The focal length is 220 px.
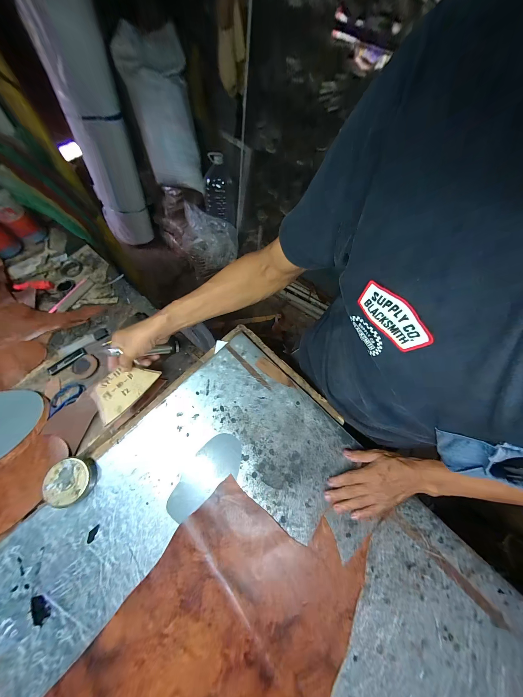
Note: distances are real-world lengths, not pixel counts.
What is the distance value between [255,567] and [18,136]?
1180mm

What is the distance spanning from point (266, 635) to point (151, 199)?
2084mm

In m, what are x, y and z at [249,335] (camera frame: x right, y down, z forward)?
(-0.028, -0.031, 0.520)

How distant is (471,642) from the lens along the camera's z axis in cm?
33.9

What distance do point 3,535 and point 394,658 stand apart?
65.3 cm

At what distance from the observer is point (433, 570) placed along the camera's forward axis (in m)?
0.369

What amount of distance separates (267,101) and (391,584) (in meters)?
1.587

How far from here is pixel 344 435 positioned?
17.53 inches

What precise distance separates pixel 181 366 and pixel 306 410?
30.4 cm

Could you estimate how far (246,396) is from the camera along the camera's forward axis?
0.470 meters

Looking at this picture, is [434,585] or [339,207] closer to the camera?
[339,207]

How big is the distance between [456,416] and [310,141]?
1491 millimetres

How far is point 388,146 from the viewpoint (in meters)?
0.159

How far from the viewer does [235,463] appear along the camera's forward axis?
427mm

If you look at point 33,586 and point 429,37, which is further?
point 33,586

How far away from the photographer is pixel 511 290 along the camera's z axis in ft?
0.466

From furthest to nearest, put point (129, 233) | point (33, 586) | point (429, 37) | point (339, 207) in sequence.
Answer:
point (129, 233) > point (33, 586) > point (339, 207) > point (429, 37)

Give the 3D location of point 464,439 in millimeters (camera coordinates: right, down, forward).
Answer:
(226, 101, 247)

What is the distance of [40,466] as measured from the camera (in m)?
0.429

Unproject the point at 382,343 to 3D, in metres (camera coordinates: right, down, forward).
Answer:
(0.140, -0.006, 0.256)

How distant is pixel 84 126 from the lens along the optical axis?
123.2 cm

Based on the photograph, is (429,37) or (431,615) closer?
(429,37)

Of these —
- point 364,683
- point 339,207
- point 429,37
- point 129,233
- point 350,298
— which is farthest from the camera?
point 129,233
